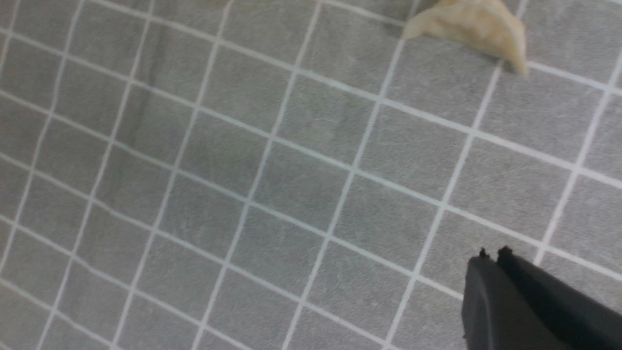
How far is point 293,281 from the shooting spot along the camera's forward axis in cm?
23.9

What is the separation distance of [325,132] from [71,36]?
0.175m

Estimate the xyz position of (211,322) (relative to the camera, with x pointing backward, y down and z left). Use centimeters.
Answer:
(-25.1, 7.9, 6.2)

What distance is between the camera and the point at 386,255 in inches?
8.95

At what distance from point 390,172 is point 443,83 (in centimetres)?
5.2

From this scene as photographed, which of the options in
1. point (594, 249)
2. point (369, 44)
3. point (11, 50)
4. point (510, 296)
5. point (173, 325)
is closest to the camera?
point (510, 296)

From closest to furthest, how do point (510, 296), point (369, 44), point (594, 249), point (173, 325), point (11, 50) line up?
point (510, 296)
point (594, 249)
point (369, 44)
point (173, 325)
point (11, 50)

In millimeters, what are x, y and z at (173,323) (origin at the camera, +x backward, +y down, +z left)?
(-258, 82, 85)

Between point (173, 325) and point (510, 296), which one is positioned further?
point (173, 325)

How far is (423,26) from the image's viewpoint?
21.5 centimetres

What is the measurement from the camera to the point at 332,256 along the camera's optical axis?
0.768ft

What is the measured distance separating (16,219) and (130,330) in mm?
108

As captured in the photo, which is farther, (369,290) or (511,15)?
(369,290)

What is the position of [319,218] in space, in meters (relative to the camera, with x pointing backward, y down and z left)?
(-0.236, 0.019, 0.001)

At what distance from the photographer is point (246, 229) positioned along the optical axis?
0.247 metres

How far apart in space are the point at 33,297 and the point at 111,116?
0.128 metres

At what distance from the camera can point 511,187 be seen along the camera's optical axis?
0.213m

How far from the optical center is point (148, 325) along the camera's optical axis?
10.30 inches

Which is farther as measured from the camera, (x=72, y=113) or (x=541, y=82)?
(x=72, y=113)

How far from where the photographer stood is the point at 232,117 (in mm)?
249

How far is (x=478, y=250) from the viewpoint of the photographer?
0.216 m

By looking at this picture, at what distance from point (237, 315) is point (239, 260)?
3.0 cm

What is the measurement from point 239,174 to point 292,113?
4.6 cm
